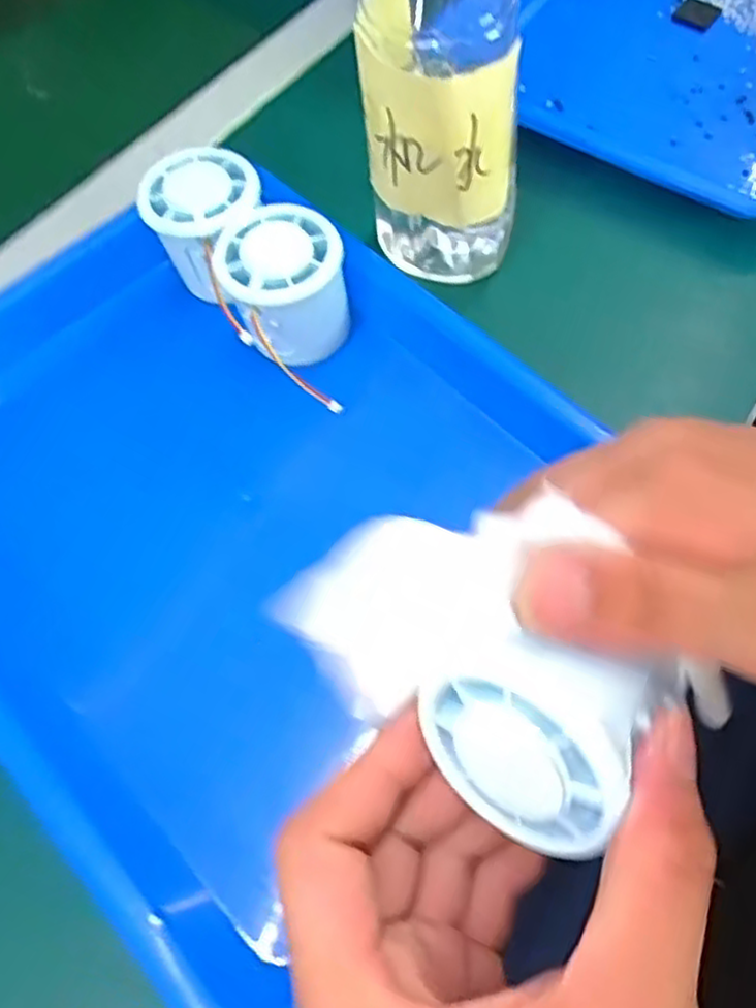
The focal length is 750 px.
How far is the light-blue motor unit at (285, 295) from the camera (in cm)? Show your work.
Endpoints: (293, 204), (293, 370)
Actual size ≈ 7.9 cm
Apparent size = 370 − 204 = 166 px
Depth = focal length × actual size ÷ apparent size = 750 × 7.9 ÷ 166 = 35.7 cm
